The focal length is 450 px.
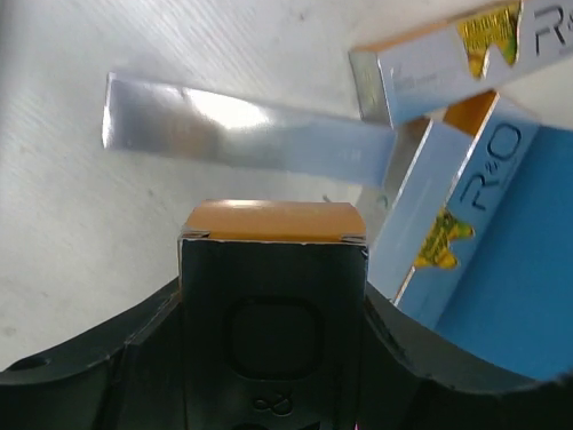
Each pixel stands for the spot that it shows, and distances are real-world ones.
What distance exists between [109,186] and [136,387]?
0.725 ft

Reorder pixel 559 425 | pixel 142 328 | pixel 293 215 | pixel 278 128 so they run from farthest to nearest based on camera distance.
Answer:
pixel 278 128 > pixel 293 215 > pixel 142 328 > pixel 559 425

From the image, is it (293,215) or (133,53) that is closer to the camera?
(293,215)

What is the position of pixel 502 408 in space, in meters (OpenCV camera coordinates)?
(0.021, 0.019, 0.043)

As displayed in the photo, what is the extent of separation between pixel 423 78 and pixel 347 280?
205 millimetres

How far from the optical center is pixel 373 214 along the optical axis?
1.020 ft

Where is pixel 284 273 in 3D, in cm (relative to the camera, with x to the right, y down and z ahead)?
(-0.1, 1.4, 10.7)

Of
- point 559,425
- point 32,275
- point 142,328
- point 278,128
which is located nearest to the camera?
point 559,425

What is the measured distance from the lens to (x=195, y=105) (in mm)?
238

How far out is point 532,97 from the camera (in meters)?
0.350

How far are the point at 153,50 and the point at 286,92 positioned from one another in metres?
0.084

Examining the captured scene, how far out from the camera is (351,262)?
10.7cm

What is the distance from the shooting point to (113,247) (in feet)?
0.960

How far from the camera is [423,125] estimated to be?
0.289 metres

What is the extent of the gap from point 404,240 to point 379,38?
13.6 centimetres

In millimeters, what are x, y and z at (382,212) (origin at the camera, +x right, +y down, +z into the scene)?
(65, -2, 302)

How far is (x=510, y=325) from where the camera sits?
305 millimetres

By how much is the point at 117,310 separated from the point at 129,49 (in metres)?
0.169

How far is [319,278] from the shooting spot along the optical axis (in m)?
0.108

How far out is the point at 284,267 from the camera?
0.107 metres

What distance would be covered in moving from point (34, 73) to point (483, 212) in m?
0.300

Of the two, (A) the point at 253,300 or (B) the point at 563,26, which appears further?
(B) the point at 563,26

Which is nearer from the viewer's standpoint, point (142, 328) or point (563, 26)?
point (142, 328)
